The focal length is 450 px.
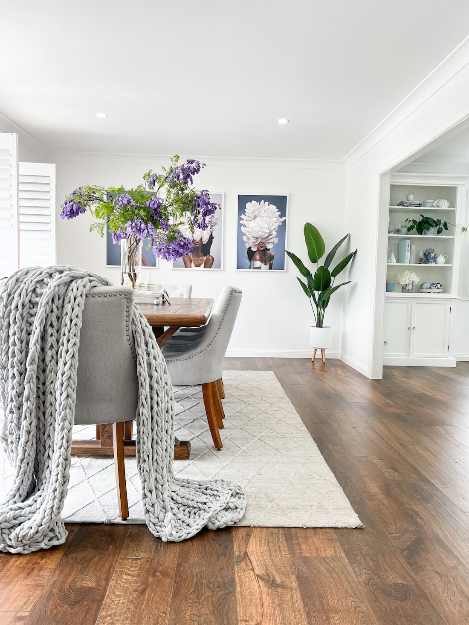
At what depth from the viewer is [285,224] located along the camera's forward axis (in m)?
5.41

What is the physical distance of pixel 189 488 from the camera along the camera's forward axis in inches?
72.6

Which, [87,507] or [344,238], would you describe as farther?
[344,238]

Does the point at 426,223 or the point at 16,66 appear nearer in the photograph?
the point at 16,66

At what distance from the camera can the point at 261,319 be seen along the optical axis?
5.52 m

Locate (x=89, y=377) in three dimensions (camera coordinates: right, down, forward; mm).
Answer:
(-507, 228, 1575)

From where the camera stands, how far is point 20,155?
4609 mm

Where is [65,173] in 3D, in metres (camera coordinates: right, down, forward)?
(-1.99, -1.64, 5.30)

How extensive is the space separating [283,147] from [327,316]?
80.7 inches

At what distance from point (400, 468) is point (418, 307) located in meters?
3.16

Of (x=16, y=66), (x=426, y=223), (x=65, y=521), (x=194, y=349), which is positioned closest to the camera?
(x=65, y=521)

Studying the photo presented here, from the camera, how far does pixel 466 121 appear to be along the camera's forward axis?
9.41 ft

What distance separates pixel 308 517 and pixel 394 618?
0.55 meters

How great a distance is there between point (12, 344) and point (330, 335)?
13.5ft

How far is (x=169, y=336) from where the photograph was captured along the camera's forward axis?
244 cm

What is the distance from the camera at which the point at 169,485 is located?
1.73 m

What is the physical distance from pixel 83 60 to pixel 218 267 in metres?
2.84

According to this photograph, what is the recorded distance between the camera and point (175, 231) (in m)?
2.58

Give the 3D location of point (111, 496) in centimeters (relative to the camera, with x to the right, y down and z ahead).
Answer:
(-52, 77, 189)

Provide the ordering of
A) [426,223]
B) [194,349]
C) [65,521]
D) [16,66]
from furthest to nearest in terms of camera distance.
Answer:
[426,223]
[16,66]
[194,349]
[65,521]

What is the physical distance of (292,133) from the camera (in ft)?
14.3

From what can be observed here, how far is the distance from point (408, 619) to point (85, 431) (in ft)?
6.88

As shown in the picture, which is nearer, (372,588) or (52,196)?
(372,588)
